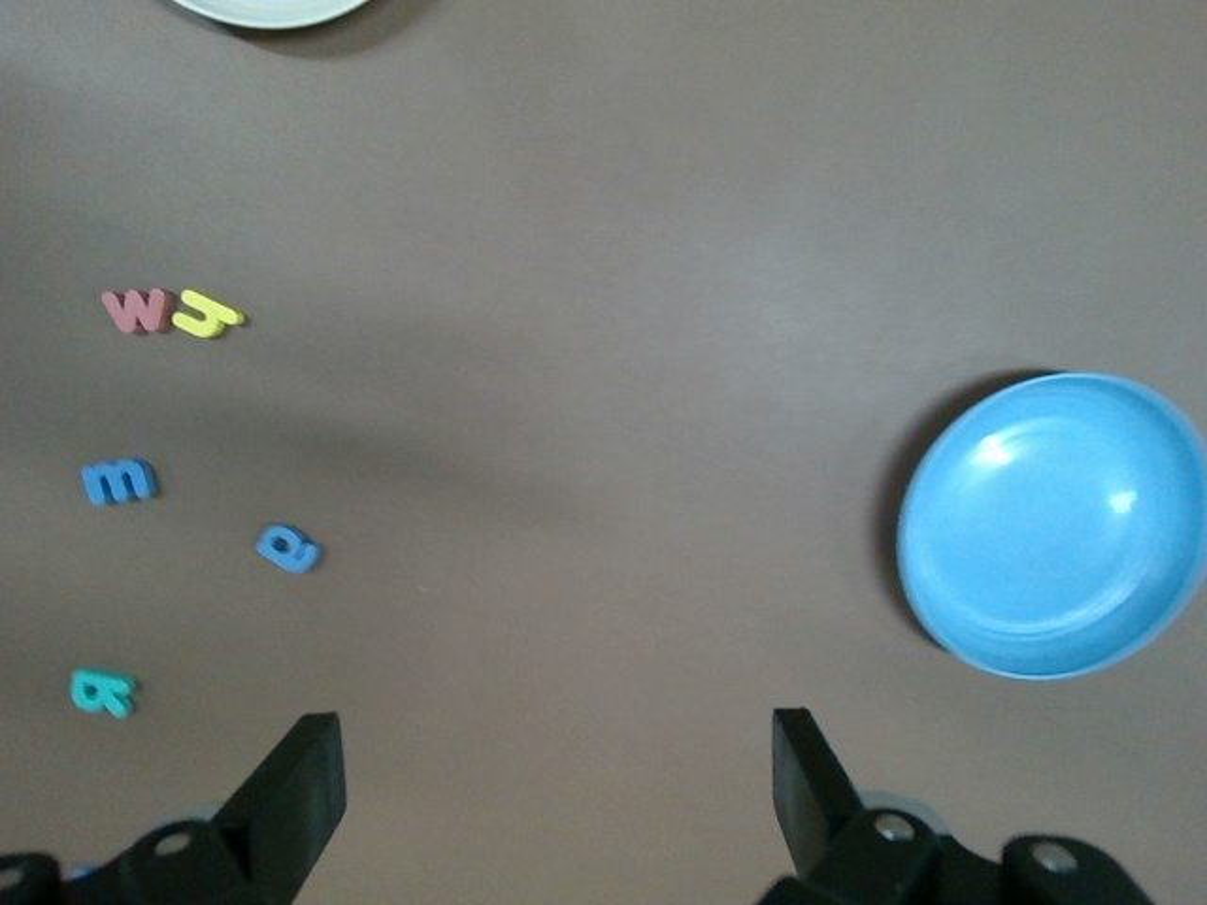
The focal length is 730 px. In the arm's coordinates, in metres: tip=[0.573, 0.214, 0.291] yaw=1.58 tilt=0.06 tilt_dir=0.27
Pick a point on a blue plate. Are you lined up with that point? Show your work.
Blue plate: pixel (1053, 526)
Where the gripper would land: (578, 470)
Offset right in the picture ≈ 0.306 m
Offset up in the picture ≈ -0.041 m
Picture right, in the arm's axes = (cos(yaw), sin(yaw)) = (cos(1.58), sin(1.58)) = (-0.009, 1.000)
Picture up, in the arm's axes = (-sin(yaw), cos(yaw)) = (-1.000, -0.009)
Move = offset right * picture right + offset up * picture up = 0.306 * (-0.009, 1.000) + (-0.041) * (-1.000, -0.009) = (0.038, 0.306) m
Target = tip + move = (0.573, 0.214) + (0.038, 0.306) = (0.611, 0.520) m
Length of the move = sqrt(0.038^2 + 0.306^2) = 0.308 m
Lined up (within 0.02 m)? 0.308 >= 0.02, so no
